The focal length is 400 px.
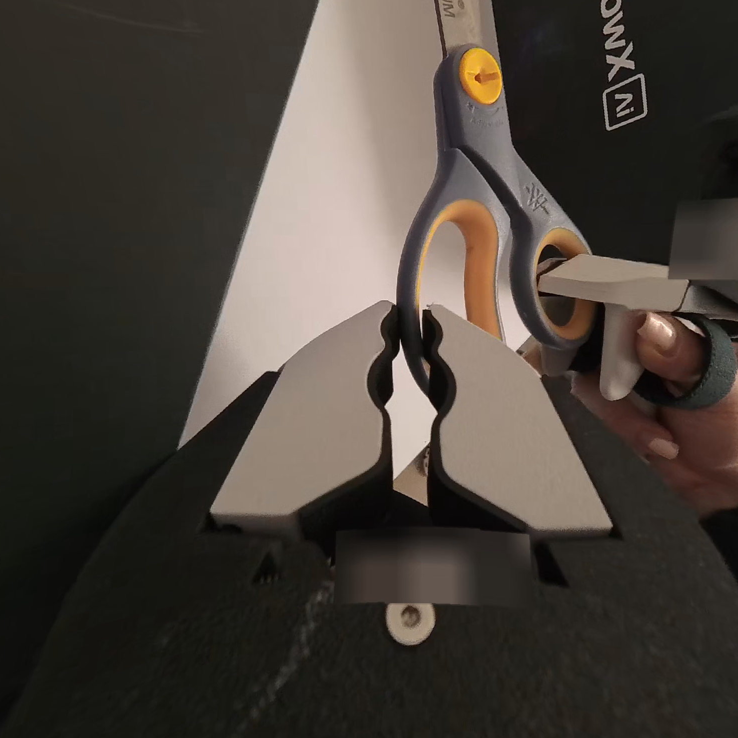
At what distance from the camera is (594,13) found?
0.363 m

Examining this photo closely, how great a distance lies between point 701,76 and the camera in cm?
31.3

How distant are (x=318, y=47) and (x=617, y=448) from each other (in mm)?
391

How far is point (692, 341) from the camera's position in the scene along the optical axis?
14.7 cm

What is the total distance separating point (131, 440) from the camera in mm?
76

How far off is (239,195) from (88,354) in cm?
4.0

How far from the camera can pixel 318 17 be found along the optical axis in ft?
1.060

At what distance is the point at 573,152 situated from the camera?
16.52 inches

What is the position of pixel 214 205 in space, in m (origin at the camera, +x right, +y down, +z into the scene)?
(-0.030, -0.033, 0.081)

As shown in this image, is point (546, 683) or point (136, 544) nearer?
point (546, 683)

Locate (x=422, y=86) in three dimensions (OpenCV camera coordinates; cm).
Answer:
(5.7, -29.0, 38.8)

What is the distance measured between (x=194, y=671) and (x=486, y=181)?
0.140 meters

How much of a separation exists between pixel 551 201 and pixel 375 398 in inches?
4.27

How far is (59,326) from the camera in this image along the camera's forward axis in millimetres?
69

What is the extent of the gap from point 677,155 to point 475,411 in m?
0.438

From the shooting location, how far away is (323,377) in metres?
0.095

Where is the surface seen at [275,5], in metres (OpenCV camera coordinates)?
(-0.020, -0.080, 0.086)

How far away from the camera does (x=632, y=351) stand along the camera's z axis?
0.159 m

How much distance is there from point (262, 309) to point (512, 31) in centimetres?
45.1
